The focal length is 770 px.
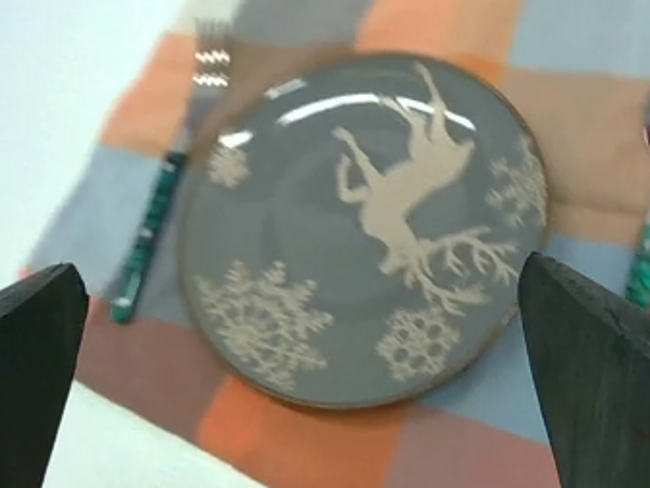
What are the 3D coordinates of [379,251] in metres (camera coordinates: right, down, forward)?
(0.030, 0.004, 0.421)

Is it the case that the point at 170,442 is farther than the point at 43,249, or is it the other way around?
the point at 43,249

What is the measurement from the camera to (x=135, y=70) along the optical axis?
21.74 inches

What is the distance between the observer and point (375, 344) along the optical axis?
0.398 metres

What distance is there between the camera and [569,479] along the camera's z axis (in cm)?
12.6

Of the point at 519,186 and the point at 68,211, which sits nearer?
the point at 519,186

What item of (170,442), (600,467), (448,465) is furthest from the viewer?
(170,442)

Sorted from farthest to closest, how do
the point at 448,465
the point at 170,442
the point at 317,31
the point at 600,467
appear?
the point at 317,31, the point at 170,442, the point at 448,465, the point at 600,467

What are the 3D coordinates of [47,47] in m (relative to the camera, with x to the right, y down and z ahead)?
(-0.223, -0.157, 0.599)

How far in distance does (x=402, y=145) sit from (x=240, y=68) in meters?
0.141

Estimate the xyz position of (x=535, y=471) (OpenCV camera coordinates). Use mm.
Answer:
(96, 103, 356)

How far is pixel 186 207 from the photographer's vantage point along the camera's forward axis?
476 mm

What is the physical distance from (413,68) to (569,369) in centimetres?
35.0

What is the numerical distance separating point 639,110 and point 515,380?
15.9 cm

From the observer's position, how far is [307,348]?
0.410 meters

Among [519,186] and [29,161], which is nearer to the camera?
[519,186]

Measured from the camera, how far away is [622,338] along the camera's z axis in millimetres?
101

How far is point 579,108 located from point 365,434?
208 mm

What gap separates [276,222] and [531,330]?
312 millimetres

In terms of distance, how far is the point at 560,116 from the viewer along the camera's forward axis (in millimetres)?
415

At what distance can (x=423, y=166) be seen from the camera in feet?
1.412

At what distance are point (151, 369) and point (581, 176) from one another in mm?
261

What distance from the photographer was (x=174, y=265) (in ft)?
1.535
